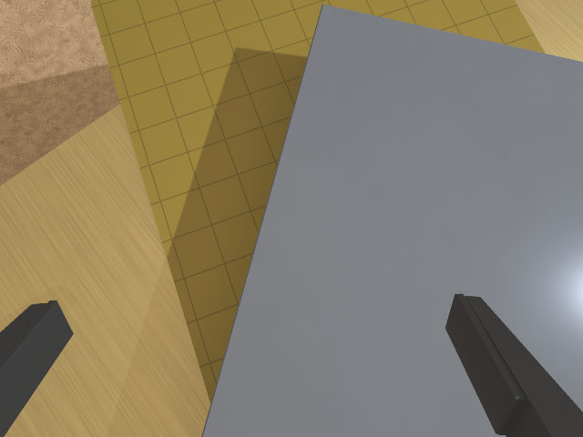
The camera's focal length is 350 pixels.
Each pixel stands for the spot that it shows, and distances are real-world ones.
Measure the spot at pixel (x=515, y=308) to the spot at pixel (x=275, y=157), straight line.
About 16.0 cm.
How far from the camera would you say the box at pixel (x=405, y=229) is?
About 17.5 cm.
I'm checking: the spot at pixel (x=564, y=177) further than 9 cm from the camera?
Yes.
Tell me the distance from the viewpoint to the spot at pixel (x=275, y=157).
About 23.5 cm.
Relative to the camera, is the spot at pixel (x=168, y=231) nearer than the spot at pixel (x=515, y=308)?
No.
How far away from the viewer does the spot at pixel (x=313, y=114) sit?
About 18.7 cm.
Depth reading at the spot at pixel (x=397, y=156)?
About 18.3 cm.
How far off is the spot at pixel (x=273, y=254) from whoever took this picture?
About 17.2 cm.
